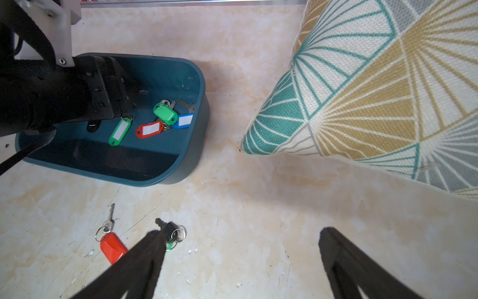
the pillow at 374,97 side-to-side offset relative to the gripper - 0.096 m to the right.
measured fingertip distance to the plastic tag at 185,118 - 0.216 m.
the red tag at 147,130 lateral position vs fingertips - 0.153 m to the left.
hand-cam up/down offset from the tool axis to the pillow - 0.064 m up.
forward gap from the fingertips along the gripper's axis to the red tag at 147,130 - 0.190 m.
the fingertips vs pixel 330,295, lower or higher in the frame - Higher.
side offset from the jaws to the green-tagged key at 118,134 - 0.201 m to the left.
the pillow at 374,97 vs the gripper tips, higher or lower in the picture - Higher.
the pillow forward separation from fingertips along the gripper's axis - 0.062 m.
